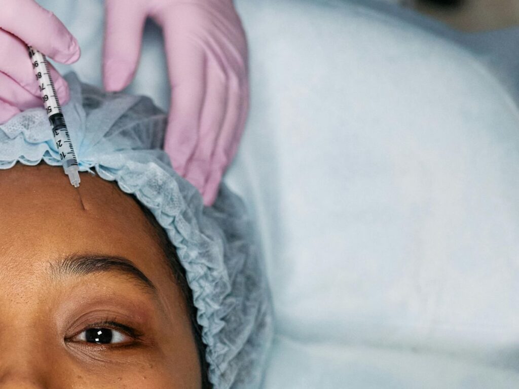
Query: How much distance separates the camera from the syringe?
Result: 41.2 cm
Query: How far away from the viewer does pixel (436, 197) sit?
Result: 51.4 cm
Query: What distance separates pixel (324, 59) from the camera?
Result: 53.4 cm
